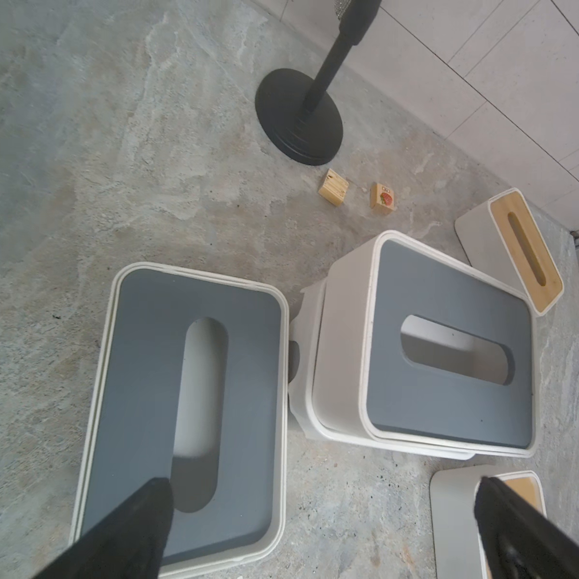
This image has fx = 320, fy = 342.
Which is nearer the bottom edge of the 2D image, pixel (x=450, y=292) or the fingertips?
the fingertips
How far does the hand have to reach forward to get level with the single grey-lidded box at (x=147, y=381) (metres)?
0.101 metres
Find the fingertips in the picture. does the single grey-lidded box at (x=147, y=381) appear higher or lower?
higher
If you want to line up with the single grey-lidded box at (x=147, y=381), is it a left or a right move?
left
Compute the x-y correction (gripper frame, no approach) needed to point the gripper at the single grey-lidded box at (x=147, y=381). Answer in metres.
left 0.114 metres and down 0.046 metres
